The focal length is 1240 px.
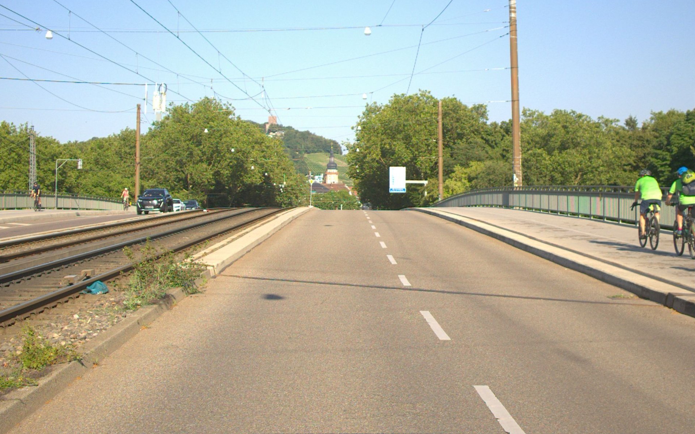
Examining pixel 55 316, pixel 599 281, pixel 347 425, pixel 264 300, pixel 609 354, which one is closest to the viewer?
pixel 347 425

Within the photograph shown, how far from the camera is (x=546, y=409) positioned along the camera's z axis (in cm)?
907

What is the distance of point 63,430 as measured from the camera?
798 cm

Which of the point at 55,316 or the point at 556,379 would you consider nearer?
the point at 556,379

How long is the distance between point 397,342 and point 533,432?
460cm

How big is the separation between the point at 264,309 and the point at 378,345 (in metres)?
3.67

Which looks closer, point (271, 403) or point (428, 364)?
point (271, 403)

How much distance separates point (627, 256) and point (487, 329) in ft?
34.9

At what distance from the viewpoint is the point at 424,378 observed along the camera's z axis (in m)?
10.4

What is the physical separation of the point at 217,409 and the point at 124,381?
150 centimetres

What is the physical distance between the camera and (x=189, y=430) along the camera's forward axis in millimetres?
8035

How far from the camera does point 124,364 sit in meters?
11.0

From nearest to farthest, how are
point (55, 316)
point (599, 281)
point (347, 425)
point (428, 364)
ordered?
point (347, 425), point (428, 364), point (55, 316), point (599, 281)

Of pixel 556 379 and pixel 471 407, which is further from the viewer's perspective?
pixel 556 379

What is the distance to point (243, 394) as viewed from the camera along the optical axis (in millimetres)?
9509

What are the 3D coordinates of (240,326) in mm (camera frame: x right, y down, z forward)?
(-1205, 1220, 13978)

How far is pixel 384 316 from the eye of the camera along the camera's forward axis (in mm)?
15151

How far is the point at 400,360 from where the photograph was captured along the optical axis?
11421mm

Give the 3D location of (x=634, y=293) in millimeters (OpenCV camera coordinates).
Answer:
(4259, 1121, 18493)

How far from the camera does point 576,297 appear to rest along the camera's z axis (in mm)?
17984

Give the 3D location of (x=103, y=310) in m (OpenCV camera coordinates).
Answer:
(-2.96, 1.12, 15.09)

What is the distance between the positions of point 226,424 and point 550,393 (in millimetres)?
2785

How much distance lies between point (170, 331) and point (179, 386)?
3.56 meters
